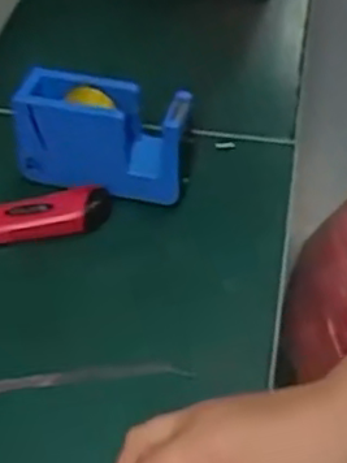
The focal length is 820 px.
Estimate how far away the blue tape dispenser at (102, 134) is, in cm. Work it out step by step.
Edges: (12, 118), (181, 146)
Physical size ~ 13.4 cm
Size in the image = sqrt((181 - 12)**2 + (146 - 118)**2) = 171 px
Distance from the camera = focal length * physical size / size in the image = 820 * 13.4 / 171 = 64.3 cm
